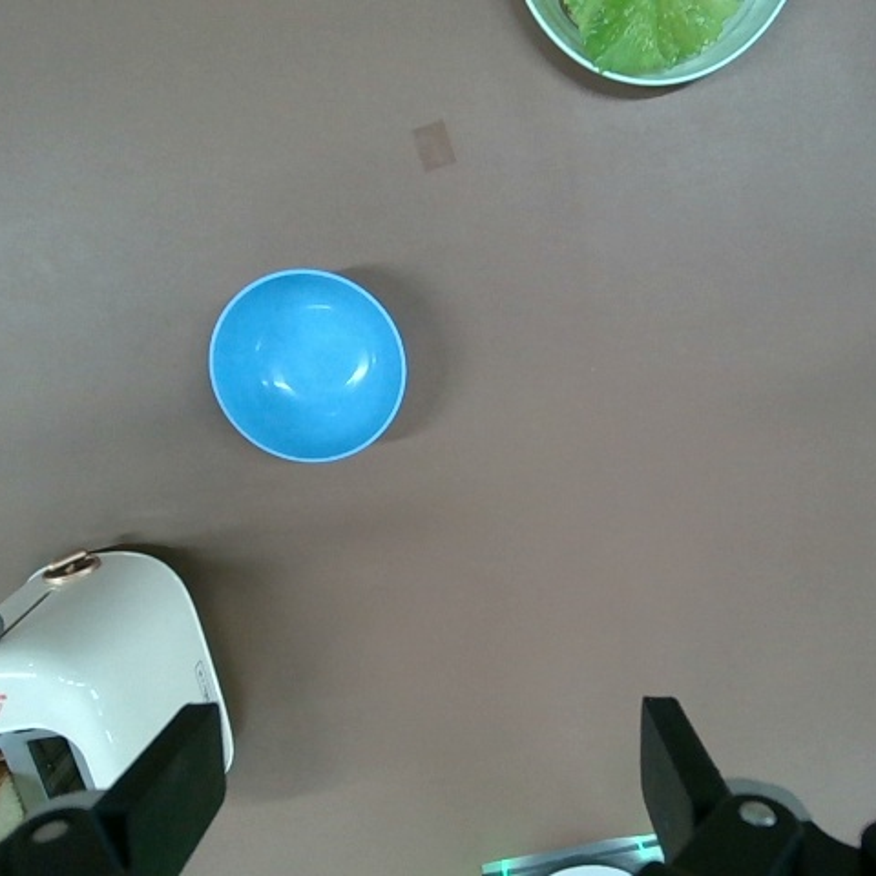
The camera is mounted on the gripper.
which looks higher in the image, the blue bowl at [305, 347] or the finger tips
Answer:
The blue bowl at [305, 347]
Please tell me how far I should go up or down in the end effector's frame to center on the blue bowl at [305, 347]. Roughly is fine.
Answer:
Up by 0.10 meters
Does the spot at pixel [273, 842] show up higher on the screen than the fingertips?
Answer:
No
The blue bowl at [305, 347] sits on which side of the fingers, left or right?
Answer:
Left
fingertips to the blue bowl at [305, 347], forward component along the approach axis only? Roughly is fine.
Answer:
0.37 meters
